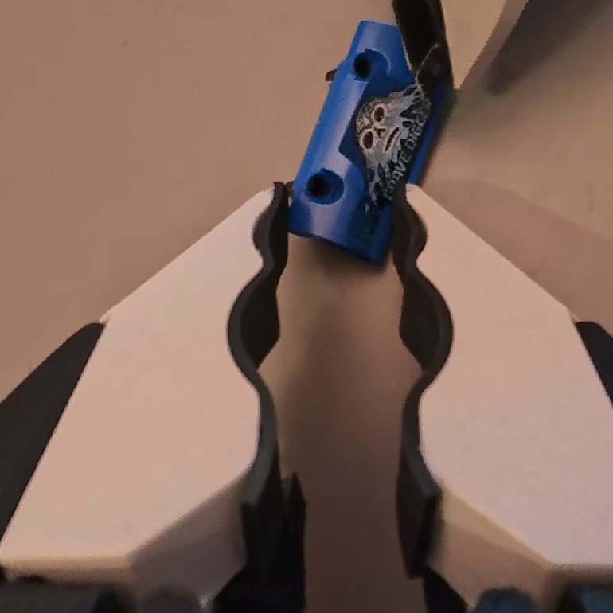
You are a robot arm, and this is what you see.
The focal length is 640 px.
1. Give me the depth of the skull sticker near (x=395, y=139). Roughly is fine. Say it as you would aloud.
one hundred forty-nine millimetres
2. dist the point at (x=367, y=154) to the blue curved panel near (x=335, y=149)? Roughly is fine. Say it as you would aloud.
eight millimetres
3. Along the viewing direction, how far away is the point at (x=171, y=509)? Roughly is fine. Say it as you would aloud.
seventy millimetres
